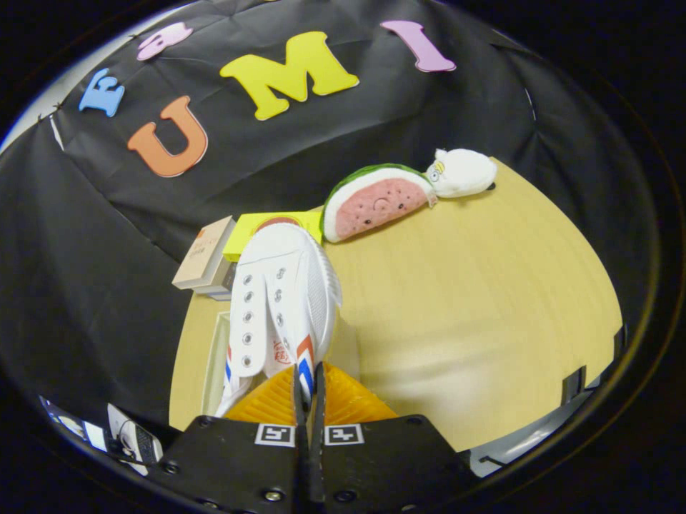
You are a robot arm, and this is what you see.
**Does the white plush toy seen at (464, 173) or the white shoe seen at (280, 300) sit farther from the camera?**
white plush toy

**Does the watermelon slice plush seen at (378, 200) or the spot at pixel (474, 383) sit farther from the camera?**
watermelon slice plush seen at (378, 200)

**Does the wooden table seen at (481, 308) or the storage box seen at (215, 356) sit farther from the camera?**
wooden table

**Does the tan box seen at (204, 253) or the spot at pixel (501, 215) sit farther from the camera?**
tan box seen at (204, 253)

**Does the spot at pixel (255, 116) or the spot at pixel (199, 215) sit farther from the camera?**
spot at pixel (199, 215)

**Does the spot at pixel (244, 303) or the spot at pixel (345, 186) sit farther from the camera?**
spot at pixel (345, 186)

